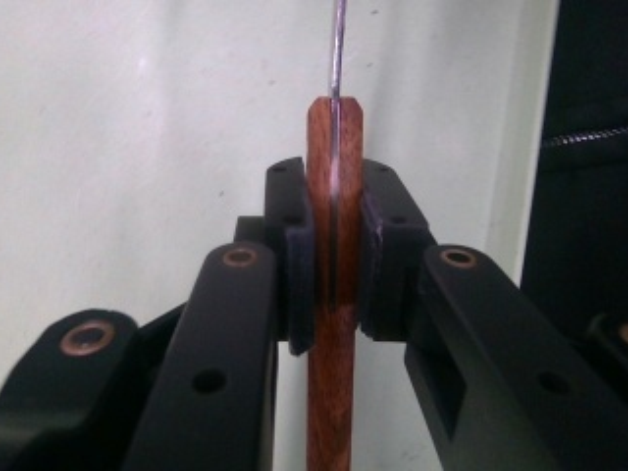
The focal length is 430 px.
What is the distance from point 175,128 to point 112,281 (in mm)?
63

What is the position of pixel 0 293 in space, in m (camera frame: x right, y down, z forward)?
(-0.113, 0.021, 0.146)

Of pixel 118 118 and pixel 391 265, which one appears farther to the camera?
pixel 118 118

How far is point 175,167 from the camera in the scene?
0.162 metres

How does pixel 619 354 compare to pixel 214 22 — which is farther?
pixel 214 22

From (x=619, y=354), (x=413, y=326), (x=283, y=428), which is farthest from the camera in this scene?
(x=283, y=428)

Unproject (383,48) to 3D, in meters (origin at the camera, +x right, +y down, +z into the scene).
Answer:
(0.029, -0.080, 0.182)

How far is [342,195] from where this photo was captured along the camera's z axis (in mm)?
90

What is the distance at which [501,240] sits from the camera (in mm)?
173

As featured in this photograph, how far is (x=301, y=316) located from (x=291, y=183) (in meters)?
0.030

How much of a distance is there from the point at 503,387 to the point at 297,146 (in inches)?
5.27

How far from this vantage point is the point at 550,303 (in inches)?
7.08

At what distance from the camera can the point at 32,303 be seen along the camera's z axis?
0.147m

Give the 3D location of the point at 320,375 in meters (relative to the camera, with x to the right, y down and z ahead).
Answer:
(0.001, 0.031, 0.094)

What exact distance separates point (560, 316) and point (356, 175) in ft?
0.447

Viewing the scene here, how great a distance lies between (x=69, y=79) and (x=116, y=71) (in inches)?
0.72

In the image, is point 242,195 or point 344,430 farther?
point 242,195

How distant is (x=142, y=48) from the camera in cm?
16.8

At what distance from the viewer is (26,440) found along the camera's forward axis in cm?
4.1

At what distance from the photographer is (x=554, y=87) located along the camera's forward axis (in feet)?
0.627

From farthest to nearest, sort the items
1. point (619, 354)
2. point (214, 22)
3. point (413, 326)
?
point (214, 22) > point (413, 326) > point (619, 354)

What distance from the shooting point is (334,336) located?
9.2 cm

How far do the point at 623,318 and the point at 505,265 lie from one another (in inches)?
4.24
